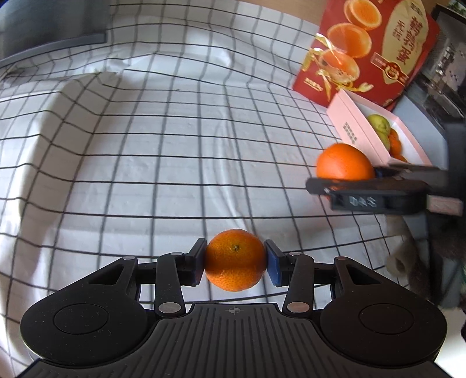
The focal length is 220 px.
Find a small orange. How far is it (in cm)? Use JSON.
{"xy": [234, 267], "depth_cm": 11.8}
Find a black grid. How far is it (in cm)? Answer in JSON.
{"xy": [175, 151], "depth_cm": 24.4}
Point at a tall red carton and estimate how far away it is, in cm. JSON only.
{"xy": [373, 49], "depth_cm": 29.1}
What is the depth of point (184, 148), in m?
0.25
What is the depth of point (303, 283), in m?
0.07
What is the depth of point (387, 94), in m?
0.35
